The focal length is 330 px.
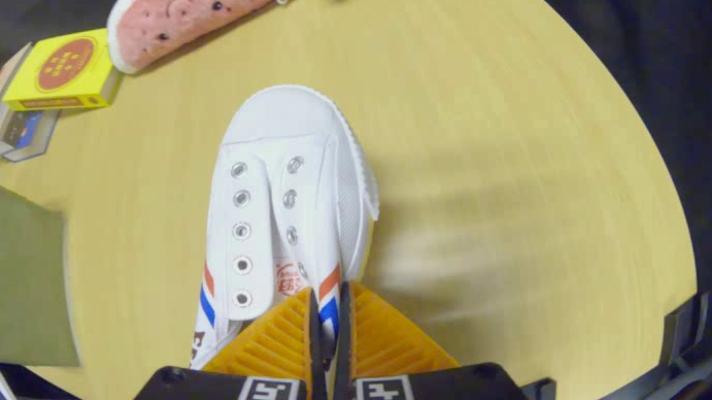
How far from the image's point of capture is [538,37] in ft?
0.947

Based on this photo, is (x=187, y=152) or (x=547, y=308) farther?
(x=187, y=152)

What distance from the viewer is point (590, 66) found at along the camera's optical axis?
261 mm

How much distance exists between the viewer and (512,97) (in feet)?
0.896

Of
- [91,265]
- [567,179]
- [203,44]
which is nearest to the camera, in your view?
[567,179]

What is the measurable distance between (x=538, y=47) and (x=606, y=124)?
123 millimetres

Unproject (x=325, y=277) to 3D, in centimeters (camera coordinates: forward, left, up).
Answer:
(13.7, 1.2, -3.8)

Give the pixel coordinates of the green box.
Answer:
(8,272)

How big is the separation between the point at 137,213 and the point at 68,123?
0.328 meters

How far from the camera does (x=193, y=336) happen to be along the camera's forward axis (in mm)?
257

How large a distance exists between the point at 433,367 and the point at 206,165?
314 millimetres

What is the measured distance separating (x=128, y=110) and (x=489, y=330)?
53.4 centimetres

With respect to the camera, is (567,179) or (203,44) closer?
(567,179)

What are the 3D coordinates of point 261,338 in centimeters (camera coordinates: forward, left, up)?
(10.2, 3.1, -5.6)

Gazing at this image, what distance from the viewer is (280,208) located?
0.150m

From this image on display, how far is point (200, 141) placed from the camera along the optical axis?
339 millimetres

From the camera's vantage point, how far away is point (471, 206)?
251mm

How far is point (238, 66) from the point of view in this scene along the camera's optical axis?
37.1 centimetres
